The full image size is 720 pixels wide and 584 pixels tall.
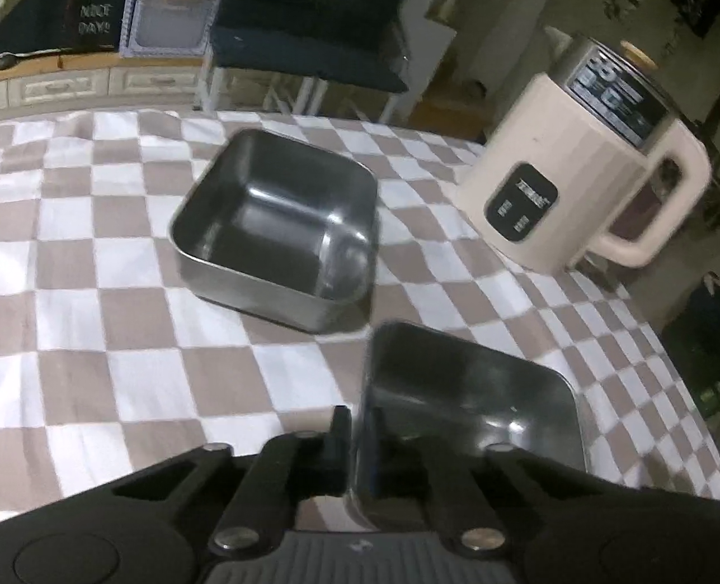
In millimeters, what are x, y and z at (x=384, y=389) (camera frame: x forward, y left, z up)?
(219, -13, -52)

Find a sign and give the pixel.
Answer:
(93, 1)

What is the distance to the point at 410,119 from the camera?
2.252m

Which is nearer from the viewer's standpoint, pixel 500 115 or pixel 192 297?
pixel 192 297

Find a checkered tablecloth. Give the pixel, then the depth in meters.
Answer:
(81, 303), 0.192 meters

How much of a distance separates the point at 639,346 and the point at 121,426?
47.6 cm

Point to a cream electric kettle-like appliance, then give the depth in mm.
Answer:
[574, 180], 312 mm

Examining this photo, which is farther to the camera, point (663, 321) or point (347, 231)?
point (663, 321)

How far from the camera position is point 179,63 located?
1489mm

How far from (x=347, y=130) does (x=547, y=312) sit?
0.265m

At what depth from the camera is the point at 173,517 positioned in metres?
0.060

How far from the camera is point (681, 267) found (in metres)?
1.616

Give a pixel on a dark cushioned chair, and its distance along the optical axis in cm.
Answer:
[305, 22], 150.7 cm

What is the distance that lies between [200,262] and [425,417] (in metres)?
0.143

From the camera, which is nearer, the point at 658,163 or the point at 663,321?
the point at 658,163

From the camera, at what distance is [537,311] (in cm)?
33.1

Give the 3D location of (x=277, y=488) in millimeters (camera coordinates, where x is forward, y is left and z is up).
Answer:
(74, 16, -38)

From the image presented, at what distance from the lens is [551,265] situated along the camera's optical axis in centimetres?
37.7

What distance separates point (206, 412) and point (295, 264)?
4.59 inches

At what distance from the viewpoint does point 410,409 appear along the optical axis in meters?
0.221

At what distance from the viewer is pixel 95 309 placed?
193 mm
